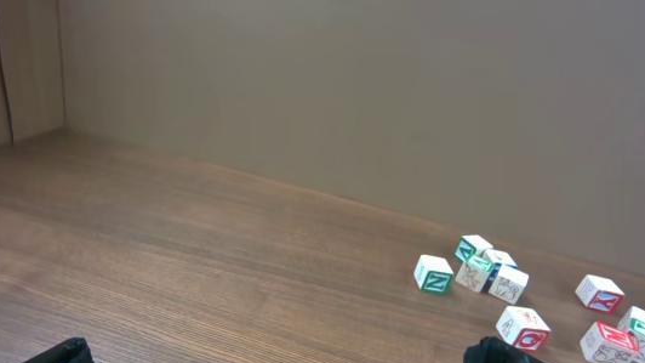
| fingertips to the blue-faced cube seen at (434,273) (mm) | 377 |
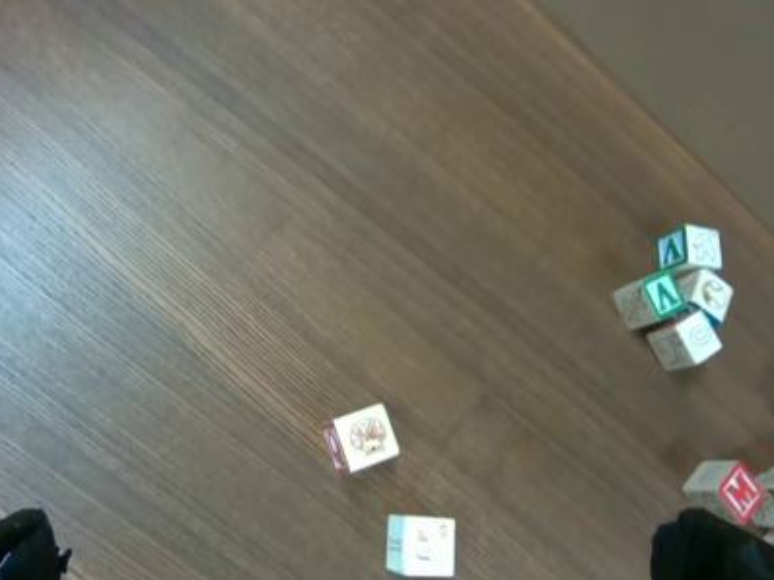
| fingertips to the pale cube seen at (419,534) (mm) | 259 |
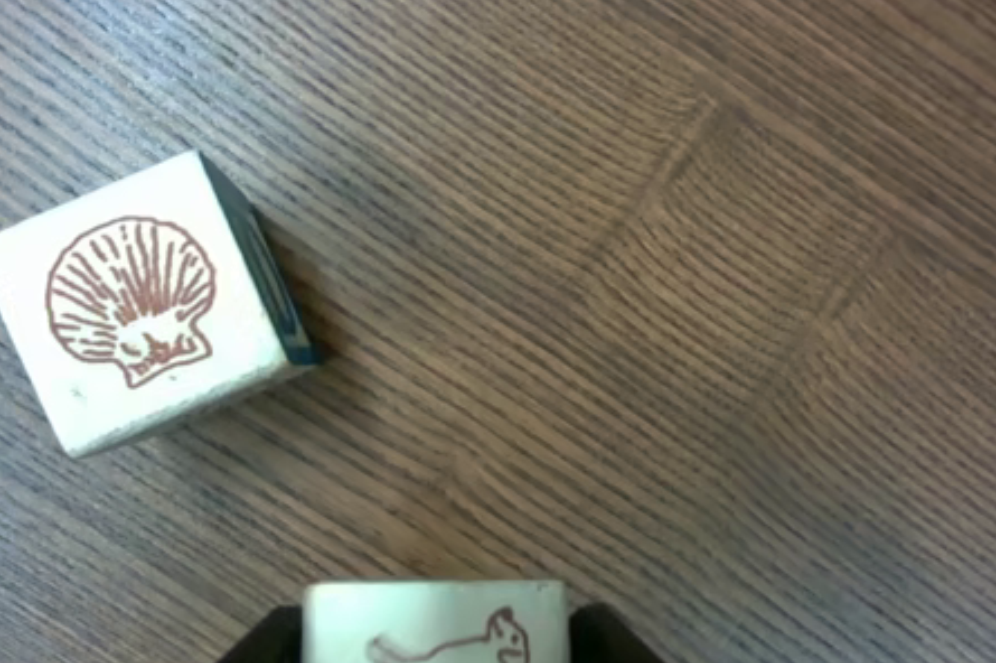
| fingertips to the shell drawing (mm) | 61 |
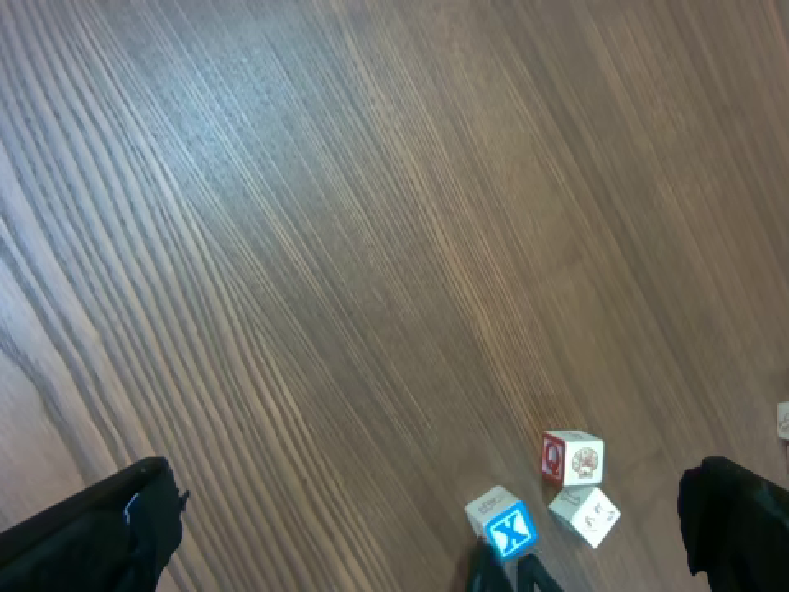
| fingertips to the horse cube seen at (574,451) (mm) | 279 |
